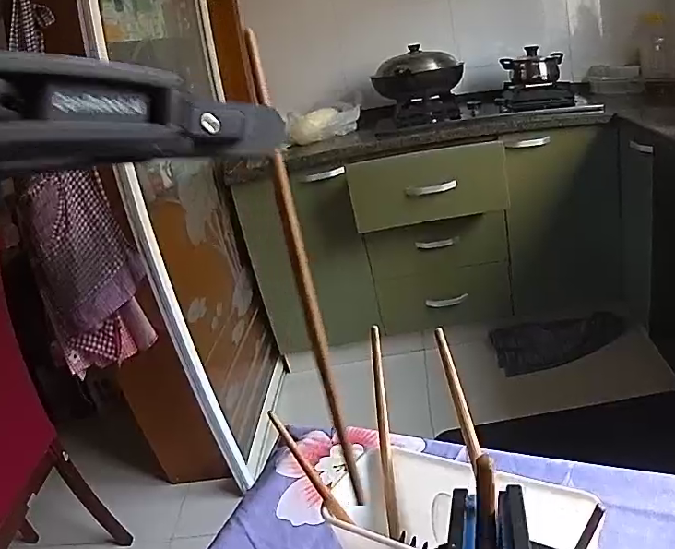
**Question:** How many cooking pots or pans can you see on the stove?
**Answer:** Two of them

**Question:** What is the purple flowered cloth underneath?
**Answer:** The purple flowered cloth is under the white container.

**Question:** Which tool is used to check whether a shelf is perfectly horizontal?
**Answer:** A spirit level

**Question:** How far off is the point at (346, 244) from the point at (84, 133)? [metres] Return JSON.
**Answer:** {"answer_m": 1.82}

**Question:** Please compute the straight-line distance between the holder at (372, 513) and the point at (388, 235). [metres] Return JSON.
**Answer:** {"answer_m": 1.61}

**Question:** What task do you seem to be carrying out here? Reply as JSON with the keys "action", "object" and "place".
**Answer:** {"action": "putting in or taking out", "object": "wooden chopstick", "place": "white utensil container"}

